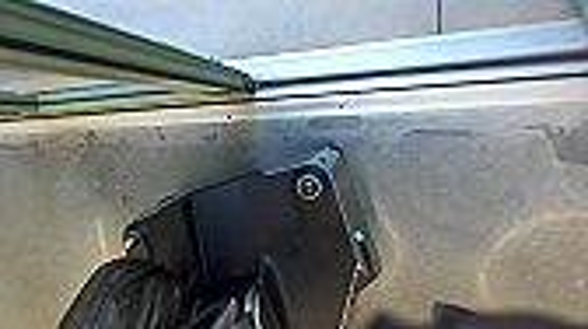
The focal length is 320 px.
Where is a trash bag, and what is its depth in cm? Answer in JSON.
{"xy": [131, 299], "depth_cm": 64.3}
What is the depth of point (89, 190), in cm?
126.3
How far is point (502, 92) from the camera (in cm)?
80.2
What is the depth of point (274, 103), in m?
0.980
